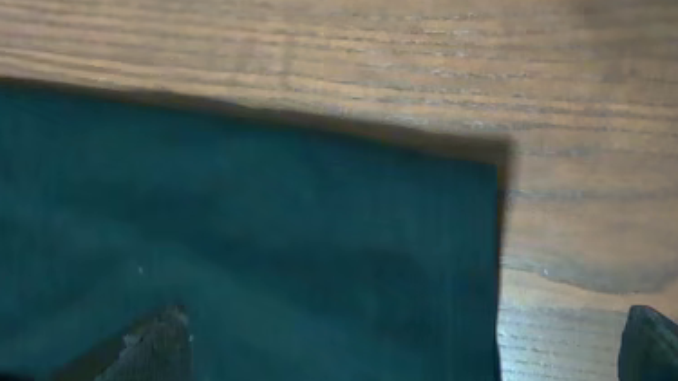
How far is the black fabric seen at (51, 212) from where the picture was taken?
A: 12 in B: 25 in
Answer:
A
The black fabric seen at (51, 212) left of the gripper?
A: No B: Yes
Answer:
B
